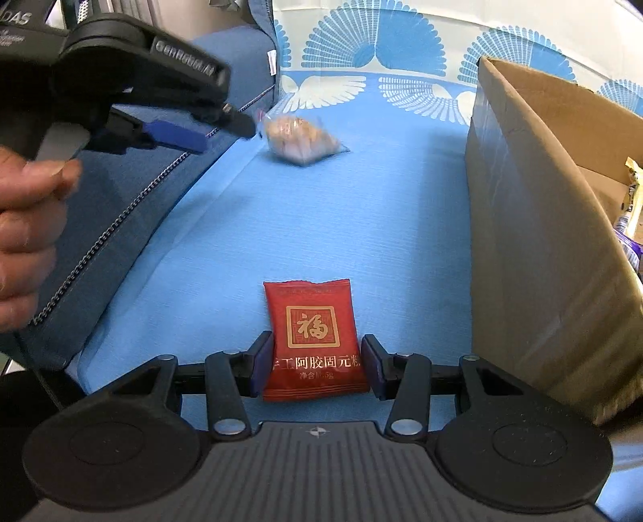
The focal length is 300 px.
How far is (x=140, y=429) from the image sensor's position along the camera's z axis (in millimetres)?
49

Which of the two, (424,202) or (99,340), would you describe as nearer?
(99,340)

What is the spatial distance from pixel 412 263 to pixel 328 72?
46.9 centimetres

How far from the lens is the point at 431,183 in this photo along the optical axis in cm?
28.1

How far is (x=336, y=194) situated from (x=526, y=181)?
0.188m

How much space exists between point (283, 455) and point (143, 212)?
0.932ft

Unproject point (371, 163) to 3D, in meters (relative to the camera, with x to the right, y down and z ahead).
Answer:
(0.057, -0.116, 0.313)

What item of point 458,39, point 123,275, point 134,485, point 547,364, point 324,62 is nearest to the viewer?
point 134,485

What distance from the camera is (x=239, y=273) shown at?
0.222m

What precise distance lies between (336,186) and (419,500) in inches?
10.88

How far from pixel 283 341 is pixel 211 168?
29.1 centimetres

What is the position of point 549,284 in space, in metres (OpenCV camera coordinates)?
(0.080, 0.005, 0.081)

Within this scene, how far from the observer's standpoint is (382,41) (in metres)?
0.426

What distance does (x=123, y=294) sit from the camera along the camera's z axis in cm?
21.8

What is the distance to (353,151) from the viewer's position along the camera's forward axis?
0.333m

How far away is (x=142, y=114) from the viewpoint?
23.1cm

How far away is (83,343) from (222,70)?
0.222 m

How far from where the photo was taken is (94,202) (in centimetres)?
20.1

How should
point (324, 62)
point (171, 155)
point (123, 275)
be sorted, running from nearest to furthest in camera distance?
point (123, 275) < point (171, 155) < point (324, 62)

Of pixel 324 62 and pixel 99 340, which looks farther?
pixel 324 62

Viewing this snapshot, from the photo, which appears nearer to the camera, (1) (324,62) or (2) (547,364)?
(2) (547,364)

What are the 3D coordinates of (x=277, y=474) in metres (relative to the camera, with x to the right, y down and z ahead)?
(-0.007, 0.036, 0.044)

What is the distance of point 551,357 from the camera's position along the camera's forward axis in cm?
7.0
